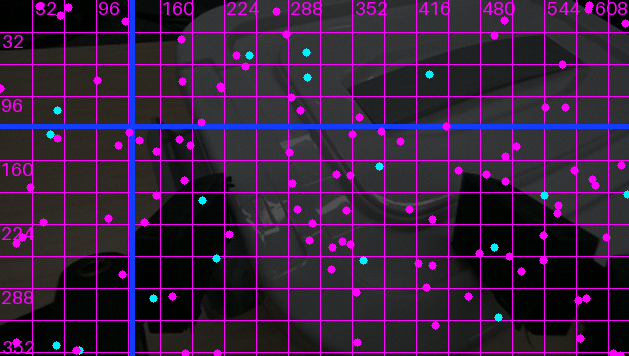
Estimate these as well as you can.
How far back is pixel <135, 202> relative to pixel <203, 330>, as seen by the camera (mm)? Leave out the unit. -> 43
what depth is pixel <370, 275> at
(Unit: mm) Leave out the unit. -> 96
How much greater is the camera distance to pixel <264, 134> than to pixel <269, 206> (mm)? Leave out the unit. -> 30
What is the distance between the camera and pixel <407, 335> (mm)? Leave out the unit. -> 84
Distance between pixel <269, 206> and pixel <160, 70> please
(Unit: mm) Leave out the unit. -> 291
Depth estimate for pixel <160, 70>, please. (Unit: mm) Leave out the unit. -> 326
